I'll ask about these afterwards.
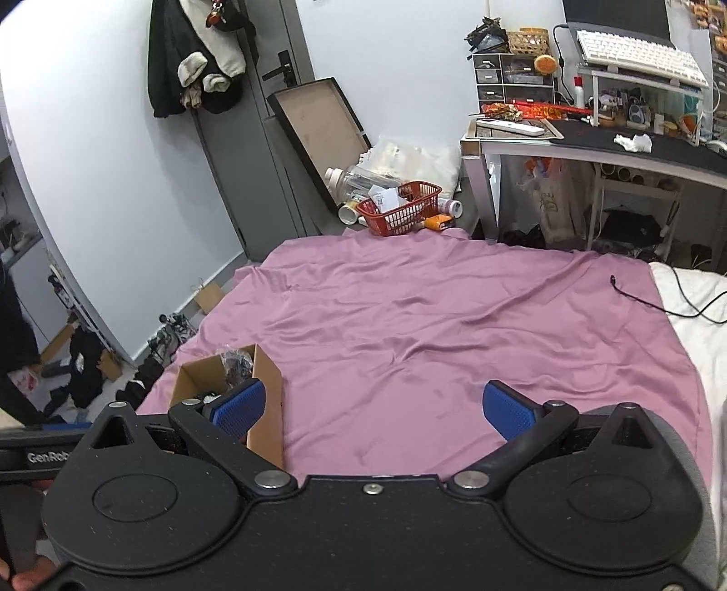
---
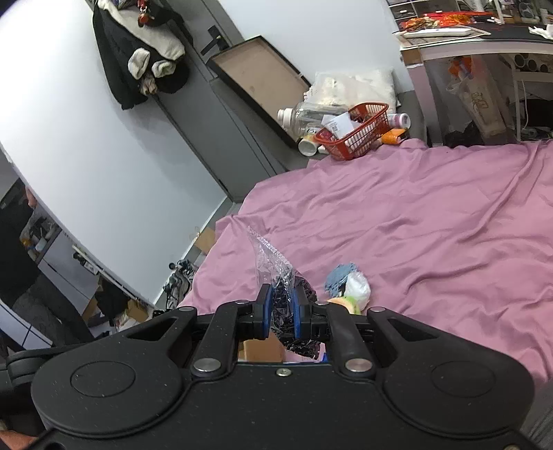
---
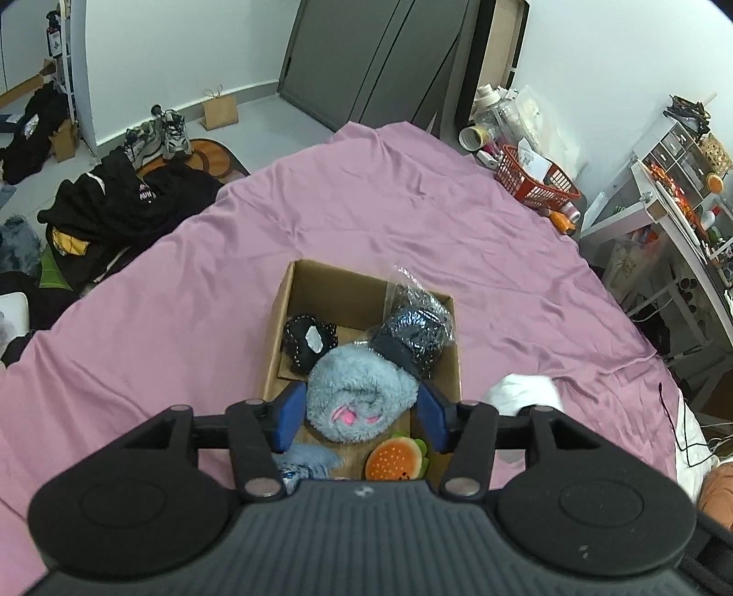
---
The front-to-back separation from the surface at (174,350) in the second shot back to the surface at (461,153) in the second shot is 34.1 cm.
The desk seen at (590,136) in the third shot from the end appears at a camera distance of 54.8 cm.
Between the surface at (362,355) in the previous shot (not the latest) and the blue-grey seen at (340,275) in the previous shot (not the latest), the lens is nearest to the surface at (362,355) in the previous shot (not the latest).
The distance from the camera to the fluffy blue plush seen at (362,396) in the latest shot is 27.5 cm.
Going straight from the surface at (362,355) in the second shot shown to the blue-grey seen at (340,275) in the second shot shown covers 32.3 cm.
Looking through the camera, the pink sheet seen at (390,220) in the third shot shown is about 47.0 cm away.
